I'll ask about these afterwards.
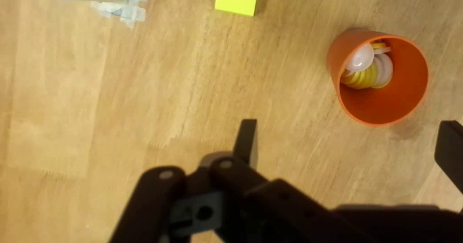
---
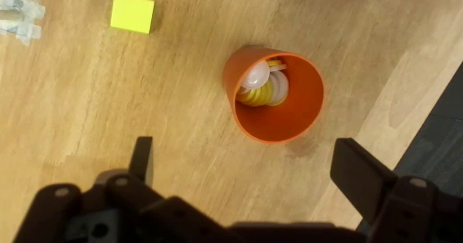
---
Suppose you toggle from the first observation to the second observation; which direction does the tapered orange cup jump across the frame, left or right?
Left
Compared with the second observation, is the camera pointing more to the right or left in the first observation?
Left
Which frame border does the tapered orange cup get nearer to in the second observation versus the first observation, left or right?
Left
